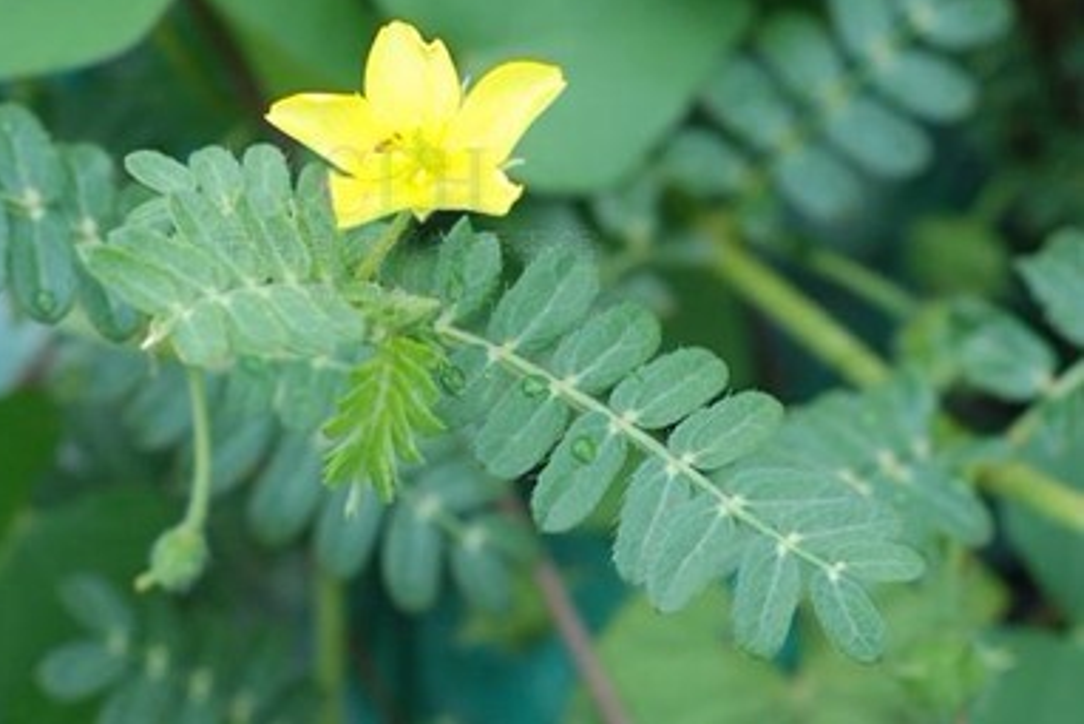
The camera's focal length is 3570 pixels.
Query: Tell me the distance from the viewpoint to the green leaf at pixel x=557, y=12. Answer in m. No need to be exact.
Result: ~0.40 m
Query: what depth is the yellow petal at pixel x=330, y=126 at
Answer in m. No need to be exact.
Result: ~0.28 m
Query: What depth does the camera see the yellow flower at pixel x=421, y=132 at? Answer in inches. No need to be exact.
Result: ~11 in
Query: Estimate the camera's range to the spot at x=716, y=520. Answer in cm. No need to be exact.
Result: ~28 cm
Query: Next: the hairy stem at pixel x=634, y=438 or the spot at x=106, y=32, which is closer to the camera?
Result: The hairy stem at pixel x=634, y=438
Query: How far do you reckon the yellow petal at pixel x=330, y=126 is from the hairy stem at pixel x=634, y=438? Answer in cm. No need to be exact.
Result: ~4 cm
